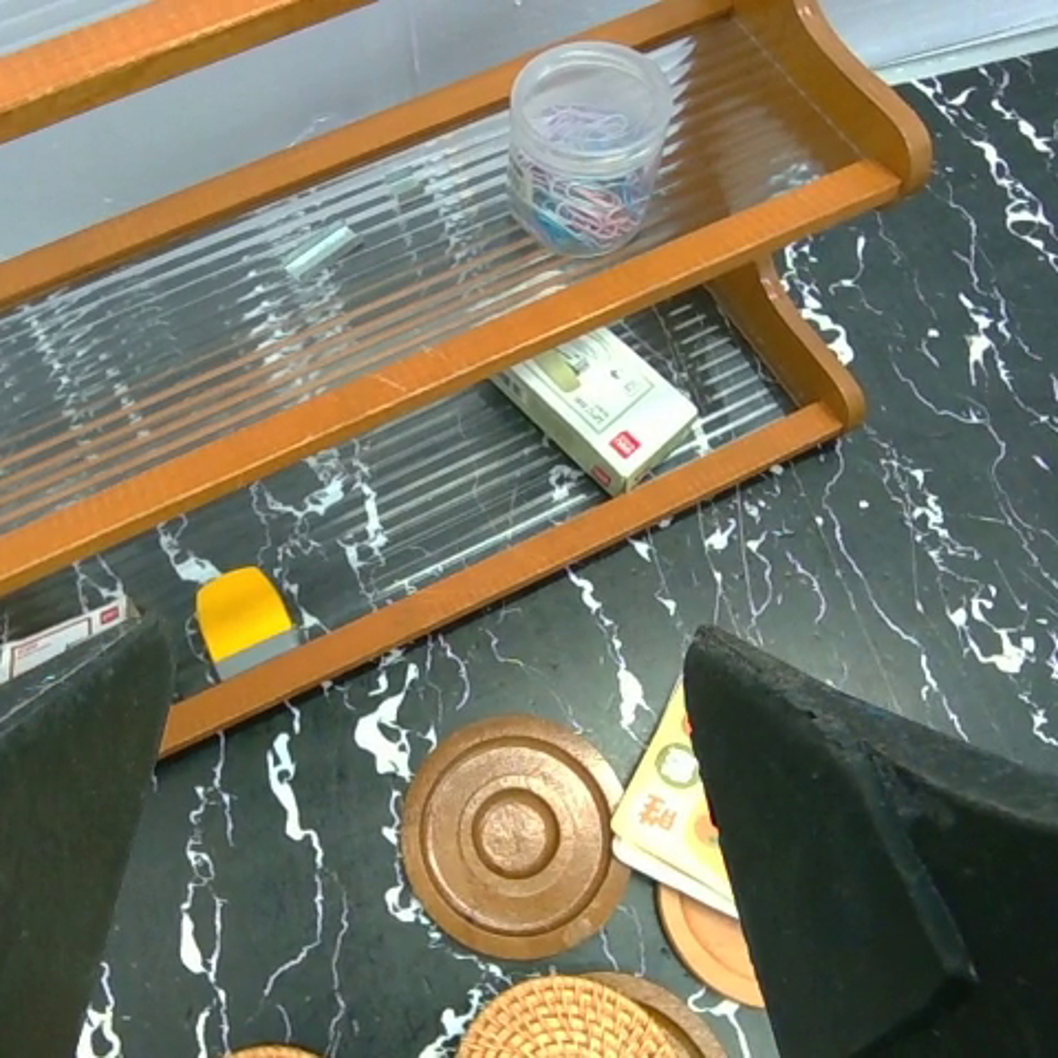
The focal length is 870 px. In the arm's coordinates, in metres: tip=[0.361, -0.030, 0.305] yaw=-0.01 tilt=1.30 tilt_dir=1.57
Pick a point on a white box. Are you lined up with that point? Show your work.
White box: pixel (605, 406)
Spot straight below the gripper: (455, 825)
Error right in the image ≈ 0.080 m
Error up in the image ≈ 0.205 m
Image right, in the arm's axes = (cos(yaw), sin(yaw)) = (cos(-0.01), sin(-0.01)) = (1.000, -0.010)
Image up, in the arm's axes = (-sin(yaw), cos(yaw)) = (0.010, 1.000)
Move = error right * image right + error up * image up = 0.080 * (1.000, -0.010) + 0.205 * (0.010, 1.000) = (0.082, 0.204) m
Goal = tip + move = (0.361, -0.030) + (0.082, 0.204) = (0.443, 0.174) m
Distance to move = sqrt(0.082^2 + 0.204^2) = 0.220 m
Lined up (within 0.02 m)? 0.220 >= 0.02, so no
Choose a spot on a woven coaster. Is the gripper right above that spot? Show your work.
Woven coaster: pixel (545, 1015)
Spot straight below the gripper: (455, 825)
Error right in the image ≈ 0.039 m
Error up in the image ≈ -0.078 m
Image right, in the arm's axes = (cos(yaw), sin(yaw)) = (cos(-0.01), sin(-0.01)) = (1.000, -0.010)
Image up, in the arm's axes = (-sin(yaw), cos(yaw)) = (0.010, 1.000)
Move = error right * image right + error up * image up = 0.039 * (1.000, -0.010) + (-0.078) * (0.010, 1.000) = (0.038, -0.078) m
Goal = tip + move = (0.361, -0.030) + (0.038, -0.078) = (0.399, -0.108) m
Distance to move = sqrt(0.038^2 + (-0.078)^2) = 0.087 m
Lined up (within 0.02 m)? 0.087 >= 0.02, so no
